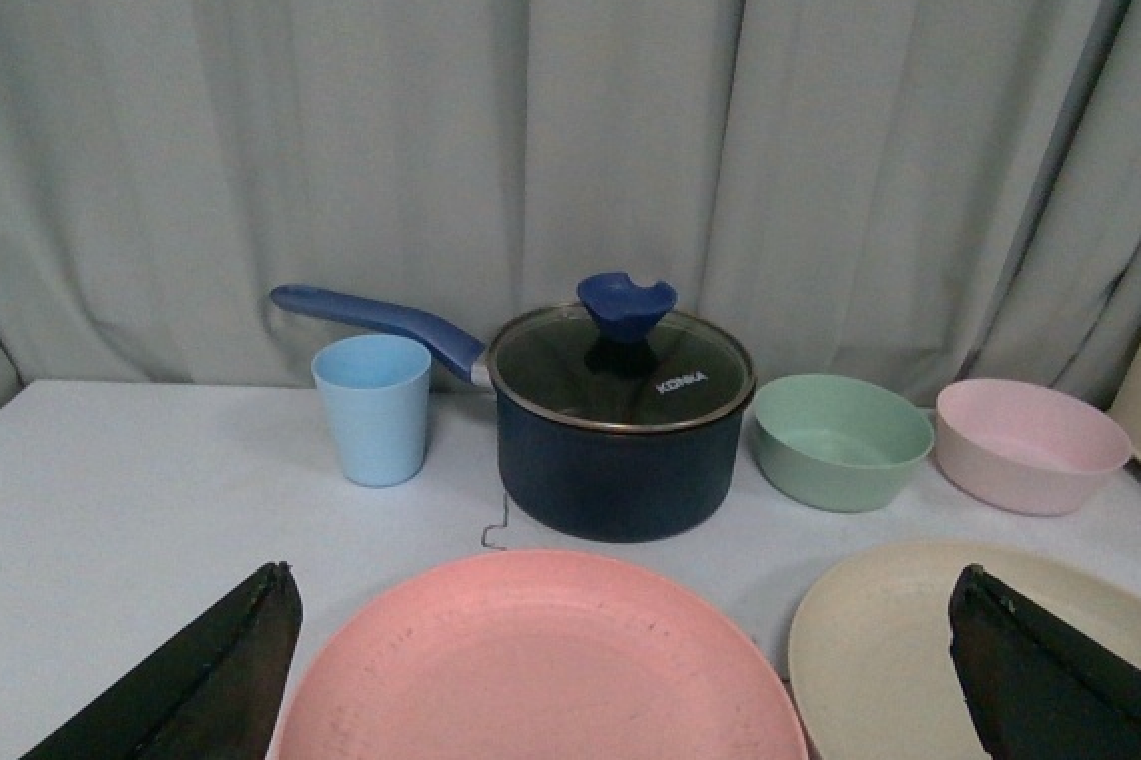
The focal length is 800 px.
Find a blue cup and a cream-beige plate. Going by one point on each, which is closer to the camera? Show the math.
Blue cup: pixel (371, 432), depth ≈ 51.0 cm
Cream-beige plate: pixel (871, 670), depth ≈ 40.6 cm
Depths: 40.6 < 51.0
Closer: cream-beige plate
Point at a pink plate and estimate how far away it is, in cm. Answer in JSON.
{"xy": [524, 710], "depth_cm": 38.5}
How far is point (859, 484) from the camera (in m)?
0.509
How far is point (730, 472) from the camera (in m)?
0.522
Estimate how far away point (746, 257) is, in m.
0.553
